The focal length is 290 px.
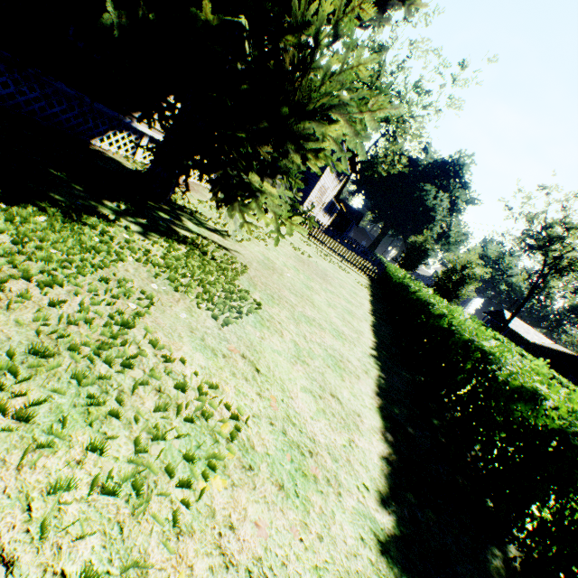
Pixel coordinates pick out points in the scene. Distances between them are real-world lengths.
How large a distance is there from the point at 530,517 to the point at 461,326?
4.44 meters

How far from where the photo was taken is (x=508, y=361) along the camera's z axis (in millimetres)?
4457

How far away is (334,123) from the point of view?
707 cm

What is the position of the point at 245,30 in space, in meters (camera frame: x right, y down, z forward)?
(-0.66, -3.88, 4.33)

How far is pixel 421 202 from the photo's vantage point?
5328cm

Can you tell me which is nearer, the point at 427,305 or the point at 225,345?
the point at 225,345

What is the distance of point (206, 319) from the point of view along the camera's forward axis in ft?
12.2

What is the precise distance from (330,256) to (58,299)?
1808 cm

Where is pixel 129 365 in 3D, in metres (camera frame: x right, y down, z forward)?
(-1.31, 0.63, 2.37)

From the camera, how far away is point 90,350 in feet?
7.55

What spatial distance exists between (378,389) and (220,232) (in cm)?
564

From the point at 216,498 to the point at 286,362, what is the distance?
216cm

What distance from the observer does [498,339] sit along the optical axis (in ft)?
116

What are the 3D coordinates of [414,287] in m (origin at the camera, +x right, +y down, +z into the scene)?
(5.32, -0.06, 12.29)

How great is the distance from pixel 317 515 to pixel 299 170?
8515 mm

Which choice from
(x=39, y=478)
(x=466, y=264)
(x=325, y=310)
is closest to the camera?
(x=39, y=478)

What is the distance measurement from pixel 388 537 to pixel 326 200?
109 ft

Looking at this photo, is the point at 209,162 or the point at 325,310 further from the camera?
the point at 325,310

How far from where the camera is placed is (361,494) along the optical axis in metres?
2.70

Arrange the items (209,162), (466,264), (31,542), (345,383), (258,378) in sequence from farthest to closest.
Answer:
(466,264)
(209,162)
(345,383)
(258,378)
(31,542)

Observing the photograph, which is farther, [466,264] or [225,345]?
[466,264]

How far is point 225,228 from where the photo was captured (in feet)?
28.6

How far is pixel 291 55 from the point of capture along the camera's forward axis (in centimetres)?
496
